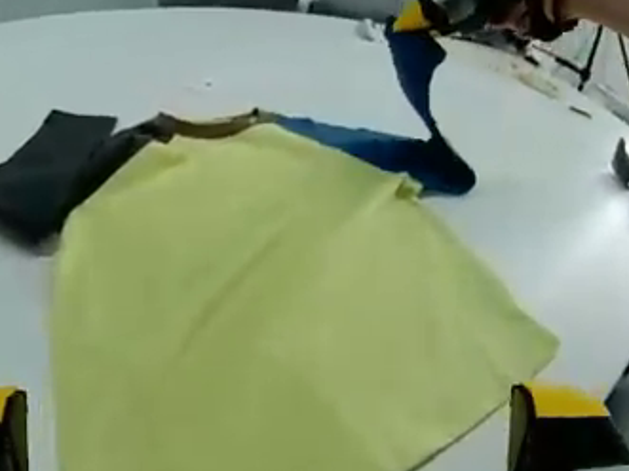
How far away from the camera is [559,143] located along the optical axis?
29.77 inches

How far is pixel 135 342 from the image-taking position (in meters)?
0.221

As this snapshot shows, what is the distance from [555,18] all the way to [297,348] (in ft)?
1.140

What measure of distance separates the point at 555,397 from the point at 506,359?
211mm

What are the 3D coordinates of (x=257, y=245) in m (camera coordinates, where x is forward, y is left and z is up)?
(0.309, 0.044, -0.008)

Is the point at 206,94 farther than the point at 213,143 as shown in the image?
Yes

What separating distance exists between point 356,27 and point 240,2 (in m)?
1.462

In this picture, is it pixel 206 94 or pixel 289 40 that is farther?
pixel 289 40

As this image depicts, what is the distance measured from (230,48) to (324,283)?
57.8 cm

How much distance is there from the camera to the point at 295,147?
42.8 cm

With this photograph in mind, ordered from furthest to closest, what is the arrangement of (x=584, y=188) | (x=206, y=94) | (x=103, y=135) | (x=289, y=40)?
1. (x=289, y=40)
2. (x=584, y=188)
3. (x=206, y=94)
4. (x=103, y=135)

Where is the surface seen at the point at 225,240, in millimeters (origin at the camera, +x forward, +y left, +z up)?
(305, 69, -4)

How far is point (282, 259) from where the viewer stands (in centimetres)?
30.5

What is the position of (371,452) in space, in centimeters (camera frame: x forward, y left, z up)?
(20.5, -3.5, -12.4)

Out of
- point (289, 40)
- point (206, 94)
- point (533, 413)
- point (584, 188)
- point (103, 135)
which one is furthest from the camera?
point (289, 40)

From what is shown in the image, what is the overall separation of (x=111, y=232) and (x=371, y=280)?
0.669 feet

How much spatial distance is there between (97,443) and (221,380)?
0.265 ft

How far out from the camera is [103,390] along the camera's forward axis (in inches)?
7.55

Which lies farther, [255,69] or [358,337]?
[255,69]

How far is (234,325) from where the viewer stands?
0.822 feet

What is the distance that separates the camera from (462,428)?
22.7cm

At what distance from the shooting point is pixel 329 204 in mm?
372

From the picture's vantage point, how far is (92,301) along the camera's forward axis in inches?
9.12
